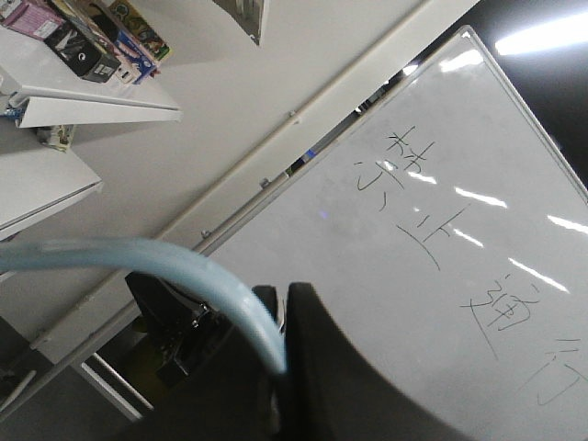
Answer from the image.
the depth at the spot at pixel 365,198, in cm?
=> about 107.7 cm
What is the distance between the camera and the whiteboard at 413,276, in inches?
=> about 43.4 in
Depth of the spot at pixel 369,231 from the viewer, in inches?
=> about 42.8 in
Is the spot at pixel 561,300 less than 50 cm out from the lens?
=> no
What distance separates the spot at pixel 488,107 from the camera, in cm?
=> about 104.8 cm
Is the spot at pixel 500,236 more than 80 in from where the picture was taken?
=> no
